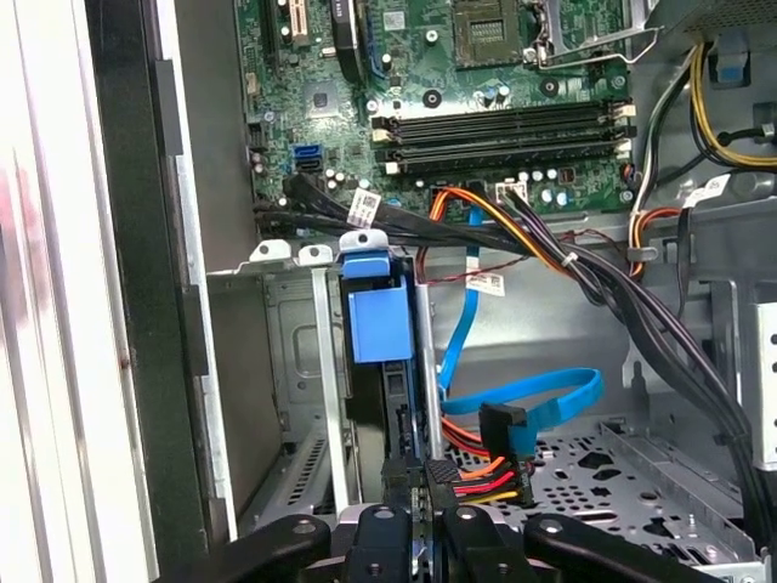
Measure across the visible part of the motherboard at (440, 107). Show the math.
True size: about 24.1 cm
Endpoints: (245, 107), (633, 107)
Apparent size = 633 - 245 = 388 px
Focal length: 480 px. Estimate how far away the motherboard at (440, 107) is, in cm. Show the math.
Distance from the camera = focal length * true size / apparent size = 480 * 24.1 / 388 = 29.8 cm
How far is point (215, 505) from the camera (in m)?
0.171
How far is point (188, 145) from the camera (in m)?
0.164
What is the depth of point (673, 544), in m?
0.201
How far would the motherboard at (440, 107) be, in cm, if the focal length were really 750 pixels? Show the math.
Distance from the camera = focal length * true size / apparent size = 750 * 24.1 / 388 = 46.6 cm
